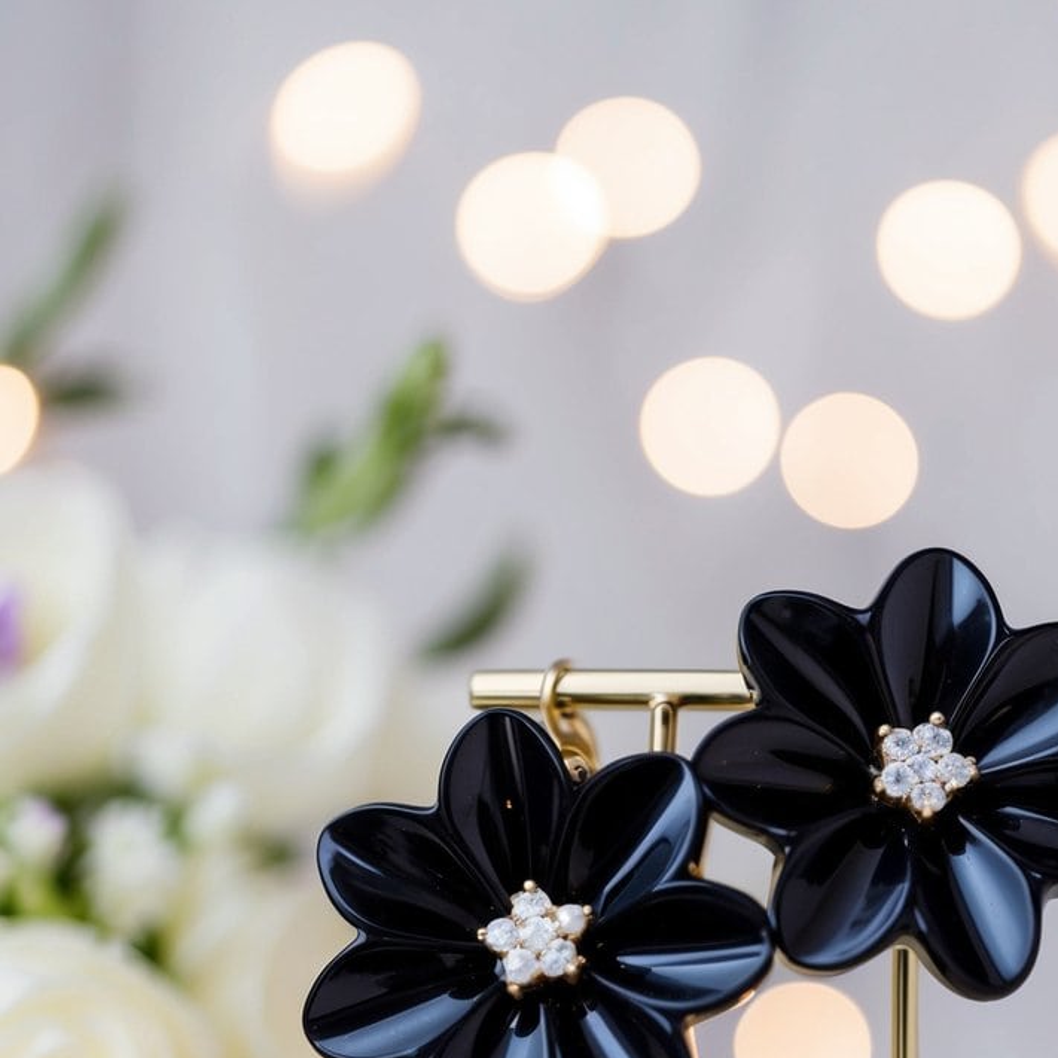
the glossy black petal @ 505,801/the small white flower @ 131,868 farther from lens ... The small white flower.
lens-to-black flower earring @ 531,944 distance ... 7 inches.
